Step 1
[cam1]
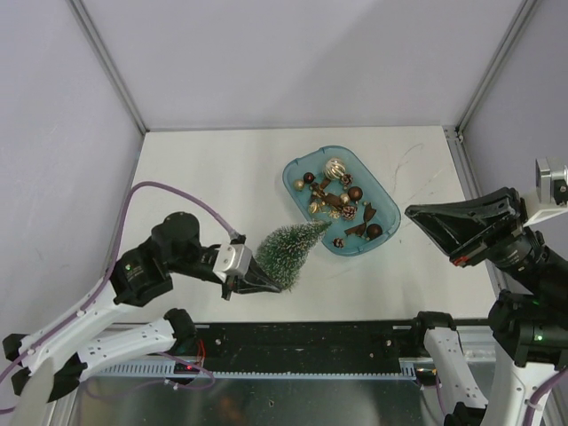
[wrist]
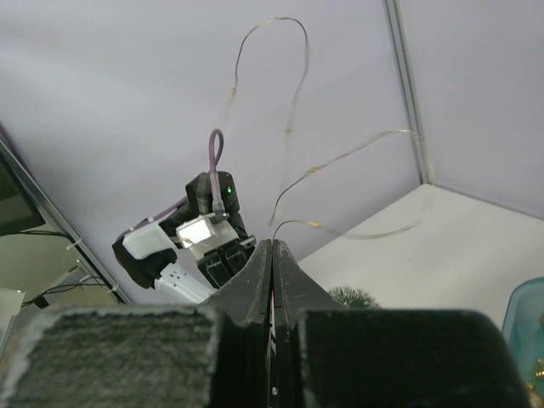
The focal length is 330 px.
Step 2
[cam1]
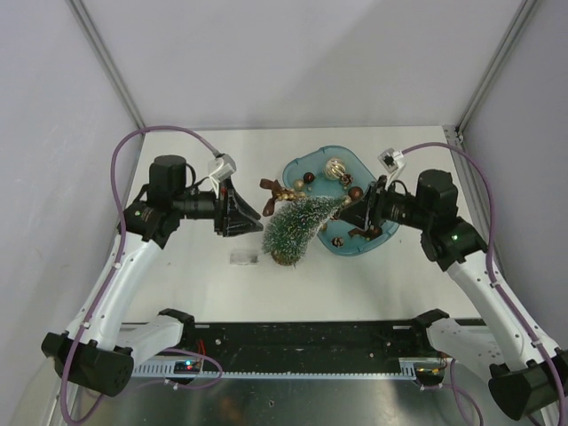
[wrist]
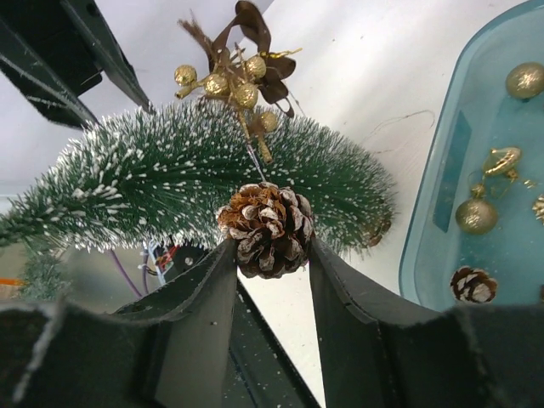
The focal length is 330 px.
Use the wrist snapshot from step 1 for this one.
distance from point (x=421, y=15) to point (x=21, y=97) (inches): 39
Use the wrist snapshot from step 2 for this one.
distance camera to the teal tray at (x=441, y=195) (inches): 13
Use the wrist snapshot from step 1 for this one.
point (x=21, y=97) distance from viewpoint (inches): 28
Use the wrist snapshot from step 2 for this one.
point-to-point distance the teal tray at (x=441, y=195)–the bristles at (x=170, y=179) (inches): 11
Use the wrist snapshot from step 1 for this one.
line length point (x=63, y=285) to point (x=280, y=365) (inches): 37
